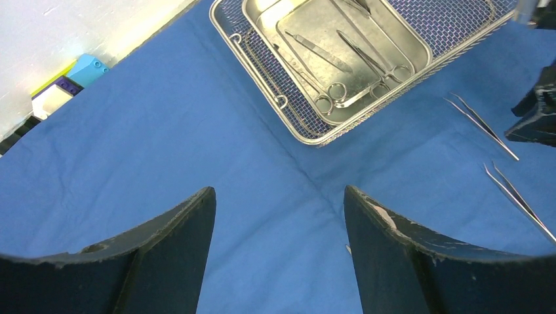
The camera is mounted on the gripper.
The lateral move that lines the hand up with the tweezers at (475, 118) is twenty-five centimetres right.
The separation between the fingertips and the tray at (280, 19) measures thirty-seven centimetres.
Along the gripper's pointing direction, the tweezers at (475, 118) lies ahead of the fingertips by nineteen centimetres.
